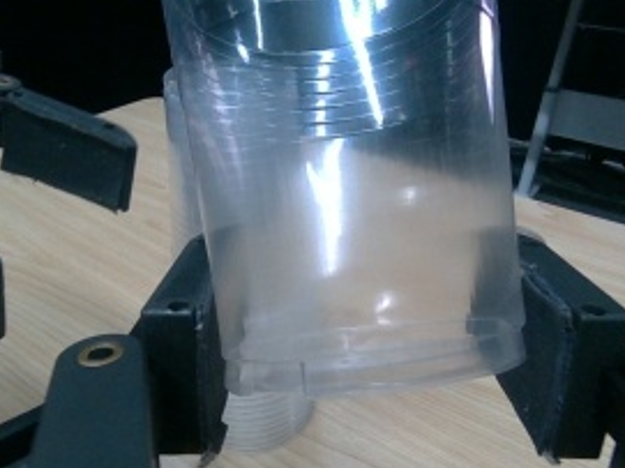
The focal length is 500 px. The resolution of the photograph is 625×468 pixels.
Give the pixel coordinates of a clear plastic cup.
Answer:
(354, 199)

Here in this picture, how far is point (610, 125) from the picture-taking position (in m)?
1.520

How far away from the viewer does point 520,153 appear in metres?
1.997

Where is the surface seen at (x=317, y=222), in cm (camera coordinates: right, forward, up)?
(0.1, 7.1, 0.2)

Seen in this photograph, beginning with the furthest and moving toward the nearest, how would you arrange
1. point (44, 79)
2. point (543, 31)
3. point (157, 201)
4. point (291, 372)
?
1. point (543, 31)
2. point (44, 79)
3. point (157, 201)
4. point (291, 372)

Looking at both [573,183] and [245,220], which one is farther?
[573,183]

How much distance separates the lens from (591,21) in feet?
5.087

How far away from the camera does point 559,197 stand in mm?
1765

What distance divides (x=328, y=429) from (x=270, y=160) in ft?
0.760

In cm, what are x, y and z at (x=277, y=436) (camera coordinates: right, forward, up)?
(-1.8, 25.6, -10.5)

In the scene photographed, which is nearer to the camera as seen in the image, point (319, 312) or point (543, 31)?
point (319, 312)

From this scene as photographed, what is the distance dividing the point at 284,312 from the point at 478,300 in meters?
0.028

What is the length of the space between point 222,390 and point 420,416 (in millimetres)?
230

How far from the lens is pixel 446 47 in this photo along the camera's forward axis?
0.238 feet

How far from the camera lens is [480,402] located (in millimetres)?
289

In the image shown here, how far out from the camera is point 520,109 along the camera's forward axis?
79.34 inches

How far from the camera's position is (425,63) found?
0.236 ft
